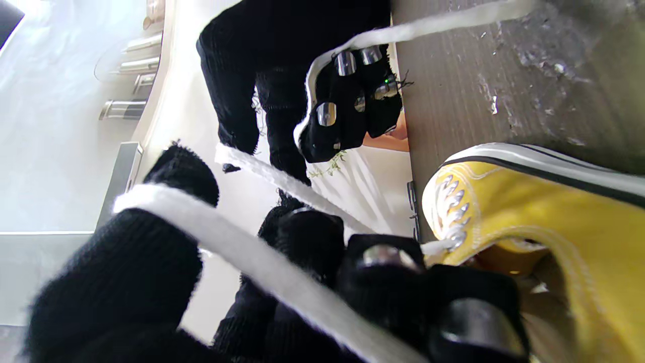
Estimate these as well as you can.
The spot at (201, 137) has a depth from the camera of 551mm.
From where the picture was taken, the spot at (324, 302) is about 68mm away.
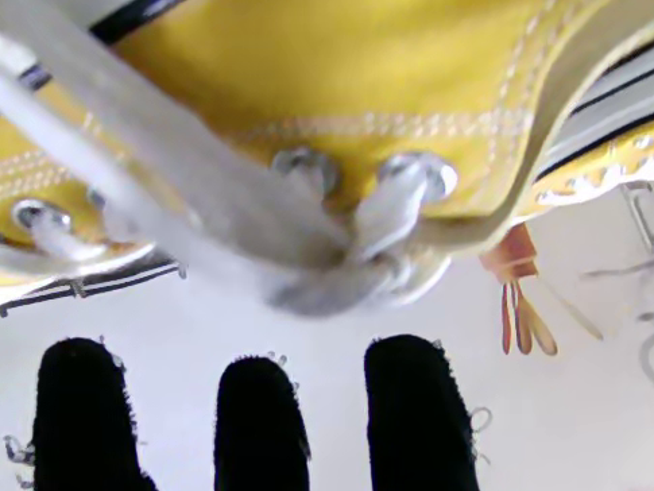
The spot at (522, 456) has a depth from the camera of 514mm.
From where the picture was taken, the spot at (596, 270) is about 602mm away.
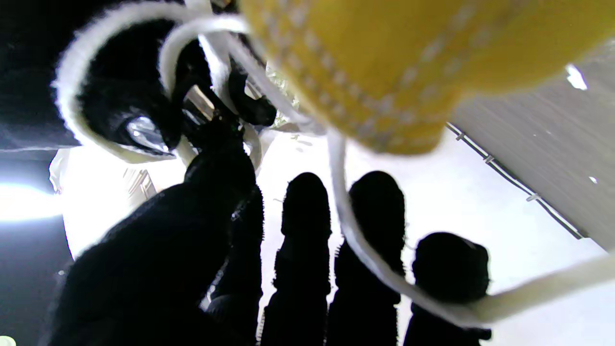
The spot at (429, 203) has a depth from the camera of 398mm.
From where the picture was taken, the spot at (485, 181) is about 367mm away.
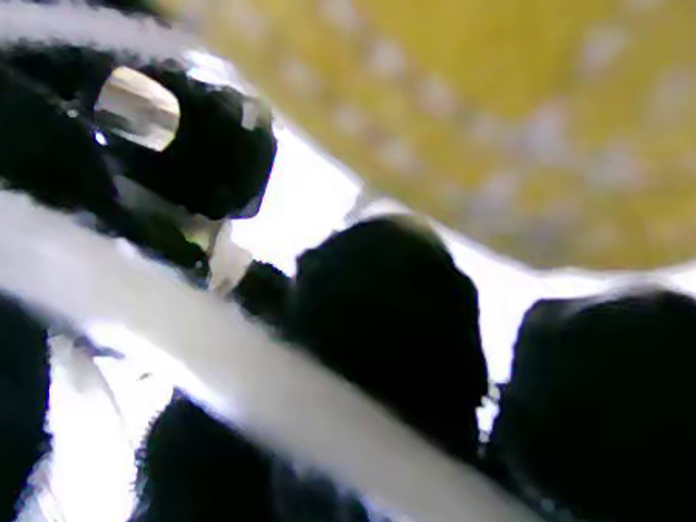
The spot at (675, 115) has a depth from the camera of 71mm.
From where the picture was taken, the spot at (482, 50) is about 72mm away.
